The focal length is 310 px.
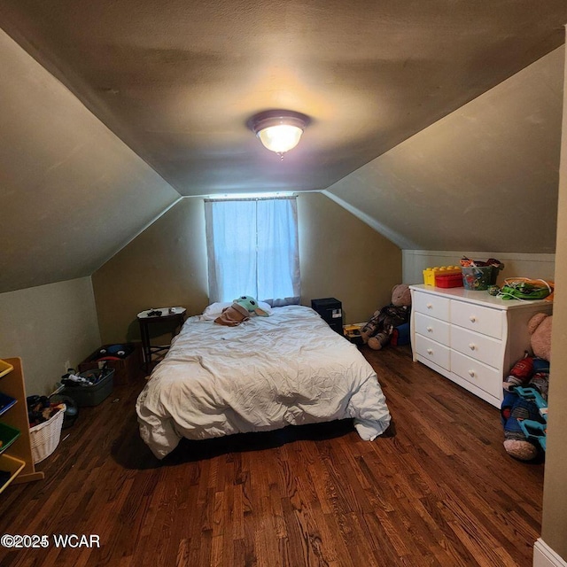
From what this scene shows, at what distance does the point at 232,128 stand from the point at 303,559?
2295mm

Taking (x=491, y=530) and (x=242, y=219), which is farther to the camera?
(x=242, y=219)

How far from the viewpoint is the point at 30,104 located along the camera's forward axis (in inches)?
48.8

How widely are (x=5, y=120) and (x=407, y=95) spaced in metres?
1.79

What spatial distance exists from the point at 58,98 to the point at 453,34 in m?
1.60

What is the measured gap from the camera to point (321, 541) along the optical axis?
148 centimetres

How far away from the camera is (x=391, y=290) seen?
15.3 feet

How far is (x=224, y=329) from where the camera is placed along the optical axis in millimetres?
3232

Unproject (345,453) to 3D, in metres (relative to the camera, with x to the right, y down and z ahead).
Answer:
(0.42, 1.15, 2.08)

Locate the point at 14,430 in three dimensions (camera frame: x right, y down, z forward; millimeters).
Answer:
(-1599, 872, 1829)

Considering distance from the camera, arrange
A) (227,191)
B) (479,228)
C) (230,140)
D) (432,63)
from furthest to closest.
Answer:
(227,191) > (479,228) > (230,140) > (432,63)

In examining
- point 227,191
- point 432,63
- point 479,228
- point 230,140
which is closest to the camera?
point 432,63

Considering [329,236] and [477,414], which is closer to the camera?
[477,414]

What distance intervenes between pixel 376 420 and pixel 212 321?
2.11m

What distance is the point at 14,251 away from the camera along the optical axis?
78.4 inches

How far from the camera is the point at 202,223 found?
410 centimetres

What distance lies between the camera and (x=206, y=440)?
7.55 feet

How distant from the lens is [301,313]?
3672mm

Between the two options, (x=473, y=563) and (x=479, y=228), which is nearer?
(x=473, y=563)

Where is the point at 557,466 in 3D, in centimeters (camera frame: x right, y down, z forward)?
(105, 70, 118)

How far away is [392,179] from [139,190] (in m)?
2.26

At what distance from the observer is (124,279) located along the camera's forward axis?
156 inches

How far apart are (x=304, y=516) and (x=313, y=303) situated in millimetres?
2861
